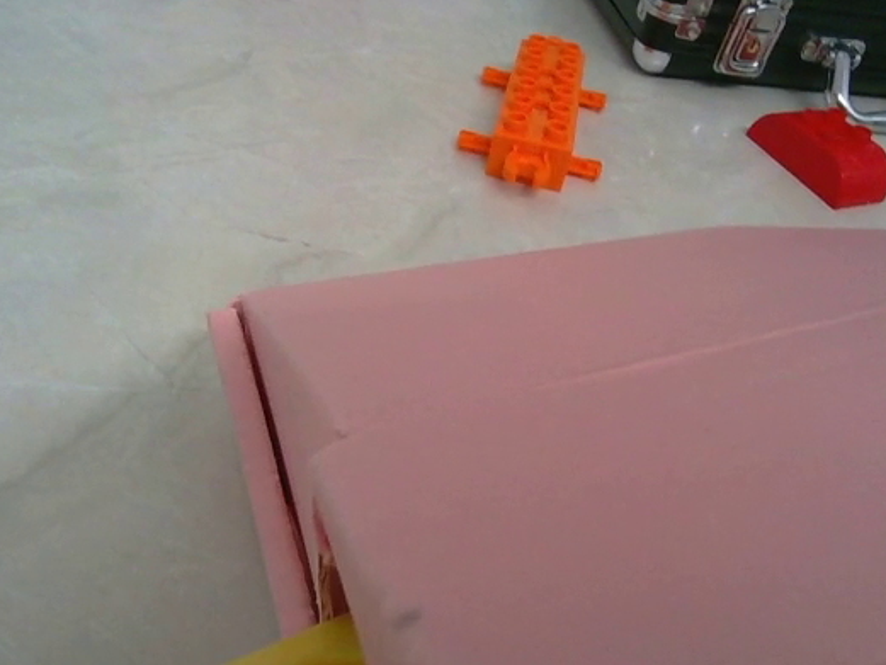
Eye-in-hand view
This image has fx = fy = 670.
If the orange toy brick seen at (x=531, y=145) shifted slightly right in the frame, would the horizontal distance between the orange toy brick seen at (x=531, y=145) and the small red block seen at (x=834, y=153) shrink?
Yes.
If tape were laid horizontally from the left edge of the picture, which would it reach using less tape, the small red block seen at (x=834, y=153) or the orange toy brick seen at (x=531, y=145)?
The orange toy brick.
